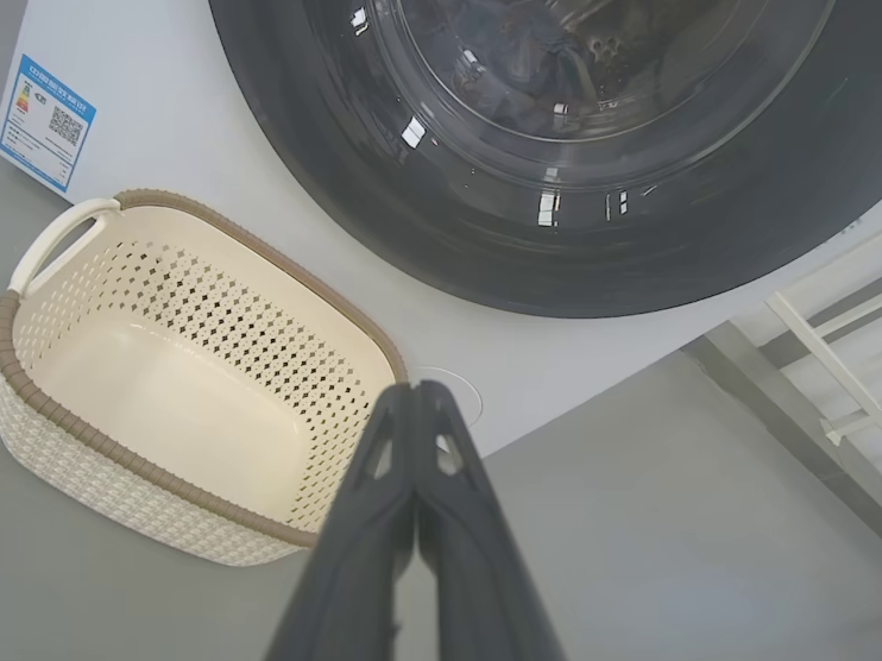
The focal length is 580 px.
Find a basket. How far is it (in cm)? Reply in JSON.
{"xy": [195, 371], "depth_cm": 54.4}
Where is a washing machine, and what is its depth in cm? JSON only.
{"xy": [597, 82], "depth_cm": 42.3}
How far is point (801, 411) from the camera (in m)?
1.56
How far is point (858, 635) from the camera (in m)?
1.18
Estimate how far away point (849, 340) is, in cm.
147.6
